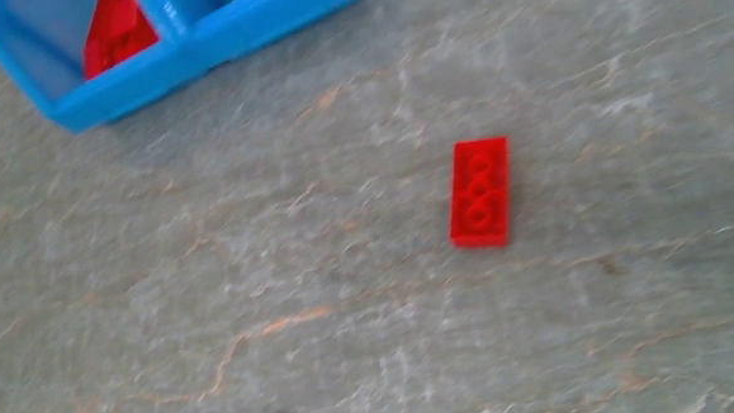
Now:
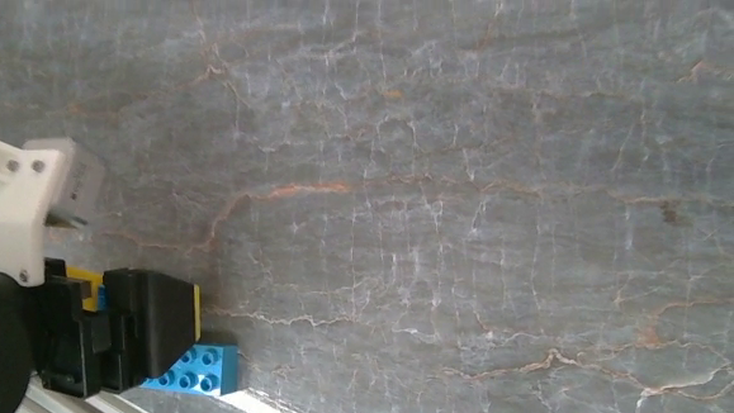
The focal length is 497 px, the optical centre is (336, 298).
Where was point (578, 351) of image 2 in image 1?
[571, 409]
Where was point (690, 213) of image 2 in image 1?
[625, 262]
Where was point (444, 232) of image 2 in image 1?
[420, 329]
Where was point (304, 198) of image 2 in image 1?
[294, 328]
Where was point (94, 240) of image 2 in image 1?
[116, 407]
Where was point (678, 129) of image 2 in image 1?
[590, 197]
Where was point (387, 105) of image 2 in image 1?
[347, 235]
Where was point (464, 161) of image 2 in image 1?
[422, 265]
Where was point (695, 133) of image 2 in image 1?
[605, 197]
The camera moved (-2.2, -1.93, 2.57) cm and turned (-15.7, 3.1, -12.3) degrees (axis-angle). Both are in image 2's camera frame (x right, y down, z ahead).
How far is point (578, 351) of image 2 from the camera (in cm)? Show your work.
Match in image 1: (571, 409)
Lens distortion: small
Corrected for the turn = (571, 409) rotated by (15.7, -3.1, 12.3) degrees = (519, 313)
Parallax in x = 519 − 578 = -59 px
Pixels from centre = 519 − 336 = 183 px
Depth = (focal length × move right − pixels from centre × move ahead) ÷ parallax = (497 × (-2.2) − 183 × 2.57) ÷ (-59) = (-1093.4 − 470.31) ÷ (-59) = -1563.71 ÷ (-59) = 26.5 cm
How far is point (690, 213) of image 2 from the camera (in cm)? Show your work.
Match in image 1: (625, 262)
Lens distortion: small
Corrected for the turn = (625, 262) rotated by (15.7, -3.1, 12.3) degrees = (617, 185)
Parallax in x = 617 − 690 = -73 px
Pixels from centre = 617 − 336 = 281 px
Depth = (focal length × move right − pixels from centre × move ahead) ÷ parallax = (497 × (-2.2) − 281 × 2.57) ÷ (-73) = (-1093.4 − 722.17) ÷ (-73) = -1815.57 ÷ (-73) = 24.9 cm
